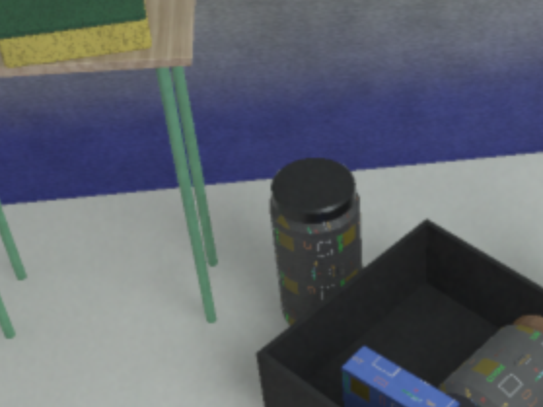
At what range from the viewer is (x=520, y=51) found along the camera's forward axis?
1122 mm

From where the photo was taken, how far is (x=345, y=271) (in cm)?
85.9

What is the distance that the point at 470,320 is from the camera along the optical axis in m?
0.904

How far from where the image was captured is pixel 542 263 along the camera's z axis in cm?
95.0

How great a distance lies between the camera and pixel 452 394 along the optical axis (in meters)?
0.762

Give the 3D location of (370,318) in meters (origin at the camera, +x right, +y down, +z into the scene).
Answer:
(0.084, 0.098, 0.899)

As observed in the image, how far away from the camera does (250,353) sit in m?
0.903

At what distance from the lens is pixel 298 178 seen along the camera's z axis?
33.07 inches

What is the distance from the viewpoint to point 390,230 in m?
1.000

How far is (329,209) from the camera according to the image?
2.664ft
